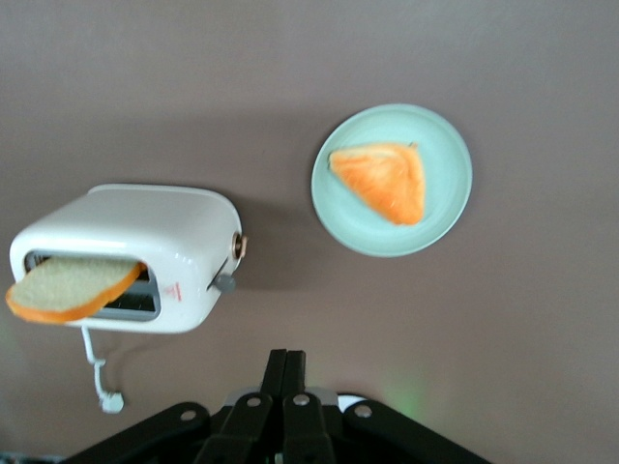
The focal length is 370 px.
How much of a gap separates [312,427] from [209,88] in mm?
457

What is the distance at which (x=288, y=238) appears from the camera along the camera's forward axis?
54.5 cm

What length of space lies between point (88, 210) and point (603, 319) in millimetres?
737

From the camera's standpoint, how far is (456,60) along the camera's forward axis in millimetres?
430

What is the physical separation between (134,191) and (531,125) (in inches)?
20.28

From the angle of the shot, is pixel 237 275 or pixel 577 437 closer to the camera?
pixel 237 275

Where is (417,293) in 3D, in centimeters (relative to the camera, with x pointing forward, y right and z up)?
(56.7, 15.8, -9.2)

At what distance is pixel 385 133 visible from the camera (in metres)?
0.47

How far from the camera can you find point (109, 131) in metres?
0.50

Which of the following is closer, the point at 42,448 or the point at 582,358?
the point at 582,358

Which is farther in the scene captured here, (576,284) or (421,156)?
(576,284)

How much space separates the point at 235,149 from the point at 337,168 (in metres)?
0.14

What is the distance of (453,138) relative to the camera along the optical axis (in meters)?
0.46

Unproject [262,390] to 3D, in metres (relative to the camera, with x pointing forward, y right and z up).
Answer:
(0.117, -0.016, -0.050)

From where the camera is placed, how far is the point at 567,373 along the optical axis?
1.996ft

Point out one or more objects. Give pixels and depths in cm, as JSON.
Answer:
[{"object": "toaster button", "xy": [224, 282], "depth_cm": 42.6}]

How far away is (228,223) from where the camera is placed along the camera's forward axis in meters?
0.49

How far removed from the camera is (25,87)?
482 millimetres
